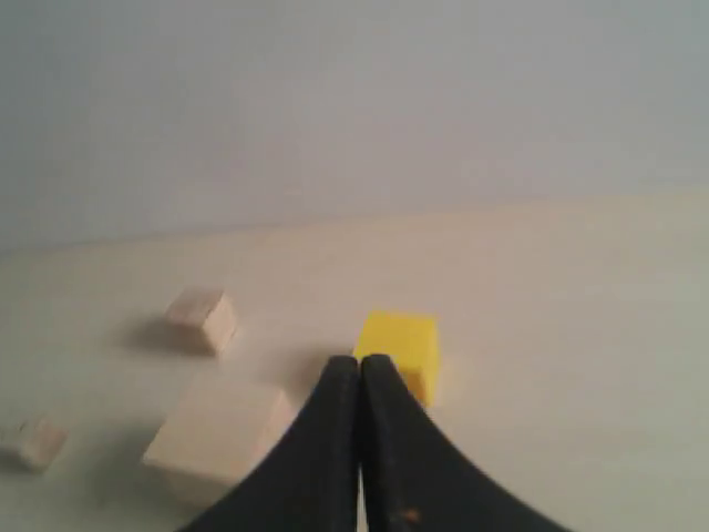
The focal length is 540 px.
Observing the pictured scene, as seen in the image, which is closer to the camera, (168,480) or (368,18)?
(168,480)

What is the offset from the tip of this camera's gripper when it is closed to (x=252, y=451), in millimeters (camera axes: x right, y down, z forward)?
(-71, 110, 259)

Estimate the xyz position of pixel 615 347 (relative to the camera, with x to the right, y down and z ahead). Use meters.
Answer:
(0.232, 0.091, 0.486)

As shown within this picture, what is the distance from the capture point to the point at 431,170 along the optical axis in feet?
2.18

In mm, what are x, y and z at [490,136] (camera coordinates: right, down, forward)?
(157, -123, 627)

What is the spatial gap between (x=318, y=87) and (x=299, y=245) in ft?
0.64

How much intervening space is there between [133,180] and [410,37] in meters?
0.39

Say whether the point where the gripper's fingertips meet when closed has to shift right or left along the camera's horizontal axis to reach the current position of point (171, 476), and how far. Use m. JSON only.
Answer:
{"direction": "left", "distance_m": 0.132}

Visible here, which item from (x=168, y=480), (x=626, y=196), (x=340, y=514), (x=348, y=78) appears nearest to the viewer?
(x=340, y=514)

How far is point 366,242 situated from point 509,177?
0.19 metres

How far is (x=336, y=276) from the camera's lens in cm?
62.7

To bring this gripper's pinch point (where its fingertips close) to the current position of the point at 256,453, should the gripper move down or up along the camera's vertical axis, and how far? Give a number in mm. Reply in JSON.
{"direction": "down", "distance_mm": 111}

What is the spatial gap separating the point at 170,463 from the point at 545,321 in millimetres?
350

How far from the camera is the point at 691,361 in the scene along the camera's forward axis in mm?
462

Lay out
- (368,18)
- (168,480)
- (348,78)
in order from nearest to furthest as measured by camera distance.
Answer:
(168,480) → (368,18) → (348,78)

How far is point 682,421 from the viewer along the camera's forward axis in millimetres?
421

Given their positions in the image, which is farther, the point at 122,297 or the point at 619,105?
the point at 122,297

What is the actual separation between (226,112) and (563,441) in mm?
479

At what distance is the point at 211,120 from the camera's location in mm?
639

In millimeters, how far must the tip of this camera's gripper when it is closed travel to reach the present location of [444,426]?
361

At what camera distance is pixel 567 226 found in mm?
627

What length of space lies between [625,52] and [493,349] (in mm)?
327

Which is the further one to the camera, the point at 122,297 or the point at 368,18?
the point at 122,297

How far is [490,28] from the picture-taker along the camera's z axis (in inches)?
21.47

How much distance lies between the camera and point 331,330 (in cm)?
56.0

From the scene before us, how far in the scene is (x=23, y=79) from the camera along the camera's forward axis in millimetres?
622

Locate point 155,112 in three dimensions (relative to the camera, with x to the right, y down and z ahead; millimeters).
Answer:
(-229, -153, 638)
